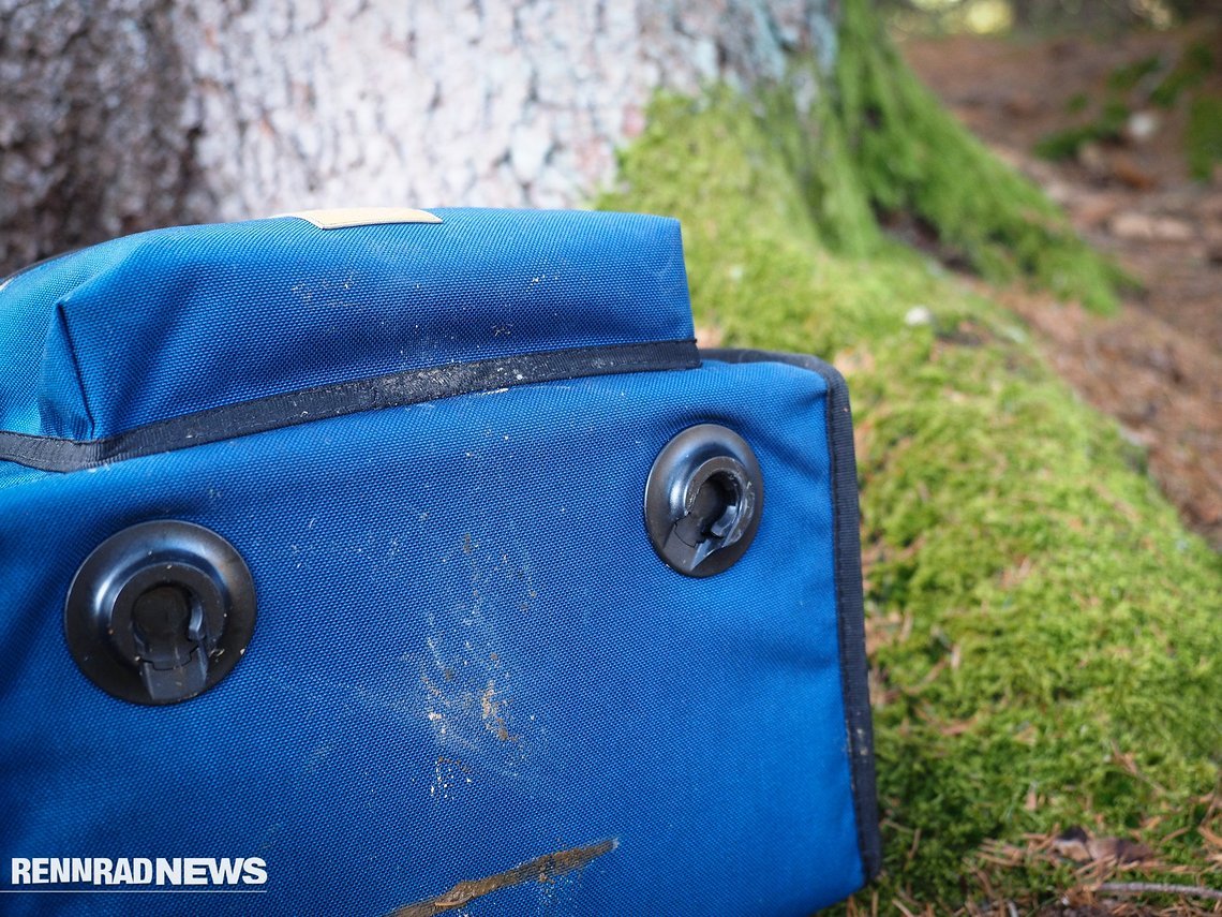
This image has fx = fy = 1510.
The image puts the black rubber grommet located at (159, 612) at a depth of two hundred ninety-five millimetres.
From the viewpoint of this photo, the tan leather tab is three hundred thirty-six millimetres away.
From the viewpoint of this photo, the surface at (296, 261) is three hundred fourteen millimetres away.
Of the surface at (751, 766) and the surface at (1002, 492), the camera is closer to the surface at (751, 766).
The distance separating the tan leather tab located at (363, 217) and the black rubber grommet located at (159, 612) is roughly ninety-nine millimetres.
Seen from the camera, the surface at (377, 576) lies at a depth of three hundred thirteen millimetres.
